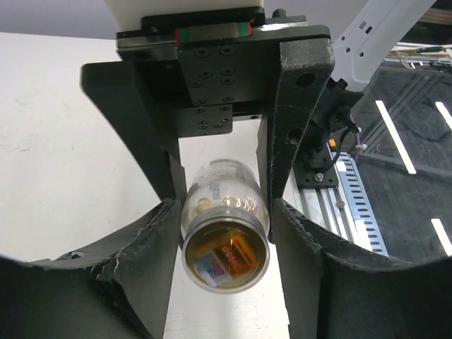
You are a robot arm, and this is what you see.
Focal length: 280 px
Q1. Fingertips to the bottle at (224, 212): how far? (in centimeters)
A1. 2.3

